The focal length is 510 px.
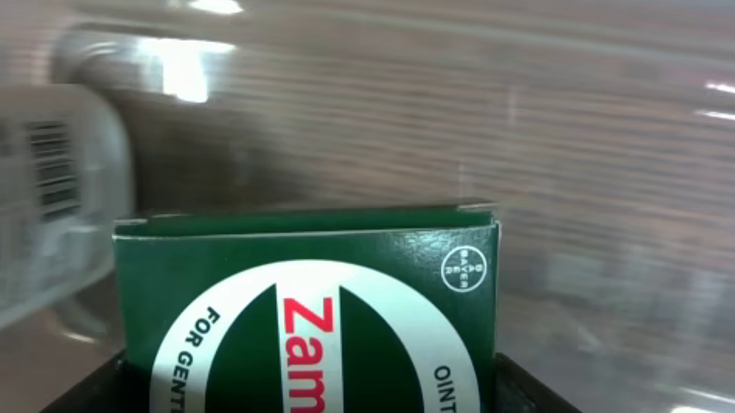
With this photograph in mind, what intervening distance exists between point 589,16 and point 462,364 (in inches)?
3.73

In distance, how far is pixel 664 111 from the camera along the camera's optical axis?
0.428 ft

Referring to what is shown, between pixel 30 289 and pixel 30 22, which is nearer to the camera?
pixel 30 289

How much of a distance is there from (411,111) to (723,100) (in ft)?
0.246

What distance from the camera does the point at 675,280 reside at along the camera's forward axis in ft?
0.458

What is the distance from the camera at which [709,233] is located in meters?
0.136

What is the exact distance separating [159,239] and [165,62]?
0.304ft

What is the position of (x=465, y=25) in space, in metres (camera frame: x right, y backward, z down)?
(0.025, -0.133, -0.047)

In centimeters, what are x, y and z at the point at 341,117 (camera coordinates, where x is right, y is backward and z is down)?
(-0.8, -14.3, -2.6)

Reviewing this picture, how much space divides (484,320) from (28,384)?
19.1 centimetres

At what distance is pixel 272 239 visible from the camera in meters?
0.076

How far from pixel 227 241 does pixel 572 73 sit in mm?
100

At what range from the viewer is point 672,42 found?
0.415ft

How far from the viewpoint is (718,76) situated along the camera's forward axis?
12.7cm

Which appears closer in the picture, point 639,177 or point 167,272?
point 167,272

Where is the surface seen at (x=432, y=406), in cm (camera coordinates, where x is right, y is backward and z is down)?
(1.0, -8.2, 3.2)

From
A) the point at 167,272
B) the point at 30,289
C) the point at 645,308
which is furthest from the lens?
the point at 645,308

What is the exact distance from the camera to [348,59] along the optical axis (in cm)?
13.9

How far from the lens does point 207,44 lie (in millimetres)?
145

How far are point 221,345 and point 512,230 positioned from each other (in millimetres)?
92

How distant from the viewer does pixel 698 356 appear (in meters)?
0.143

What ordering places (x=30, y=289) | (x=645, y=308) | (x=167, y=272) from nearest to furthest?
(x=167, y=272)
(x=30, y=289)
(x=645, y=308)

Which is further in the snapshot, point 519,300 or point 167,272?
point 519,300
